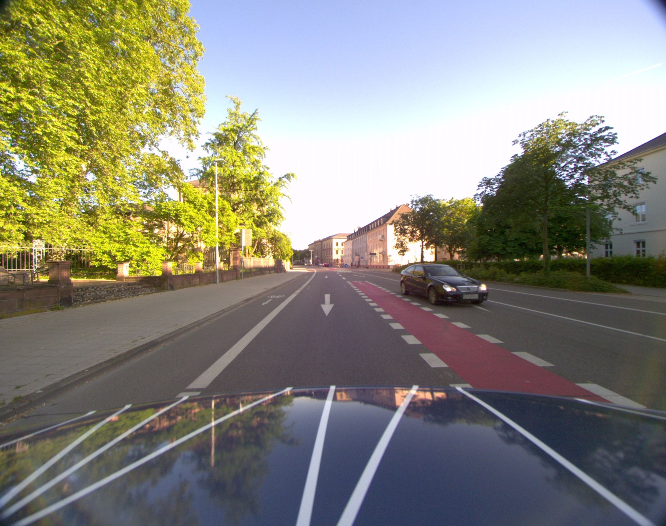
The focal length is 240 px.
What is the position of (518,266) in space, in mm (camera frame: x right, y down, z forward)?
(17491, 359, 23091)

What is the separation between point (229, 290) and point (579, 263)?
2404 centimetres

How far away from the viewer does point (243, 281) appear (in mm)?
19772

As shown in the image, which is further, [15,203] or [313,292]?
[15,203]

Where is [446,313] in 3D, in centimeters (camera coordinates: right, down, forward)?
(361, 160, 776)

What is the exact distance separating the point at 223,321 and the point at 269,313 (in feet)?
4.88

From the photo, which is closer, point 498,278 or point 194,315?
point 194,315

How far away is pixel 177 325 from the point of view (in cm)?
643

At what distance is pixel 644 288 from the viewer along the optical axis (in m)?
14.1

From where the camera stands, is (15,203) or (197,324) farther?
(15,203)

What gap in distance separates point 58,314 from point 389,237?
58.1m

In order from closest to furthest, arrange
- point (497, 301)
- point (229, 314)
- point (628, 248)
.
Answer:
point (229, 314) < point (497, 301) < point (628, 248)

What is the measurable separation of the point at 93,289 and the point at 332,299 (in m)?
9.78

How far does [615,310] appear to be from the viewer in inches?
320

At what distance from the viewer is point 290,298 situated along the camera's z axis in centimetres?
1144

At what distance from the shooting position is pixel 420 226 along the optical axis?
1184 inches

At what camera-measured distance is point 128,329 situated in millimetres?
5984

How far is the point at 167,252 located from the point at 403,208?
57.9m

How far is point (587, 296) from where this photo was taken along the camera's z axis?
11.7m

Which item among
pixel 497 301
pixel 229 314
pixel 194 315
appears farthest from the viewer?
pixel 497 301

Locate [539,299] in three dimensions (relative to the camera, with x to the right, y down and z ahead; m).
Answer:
(8.62, 1.55, 10.21)

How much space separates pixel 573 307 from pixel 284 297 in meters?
11.4

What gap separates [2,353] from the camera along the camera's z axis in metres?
4.39
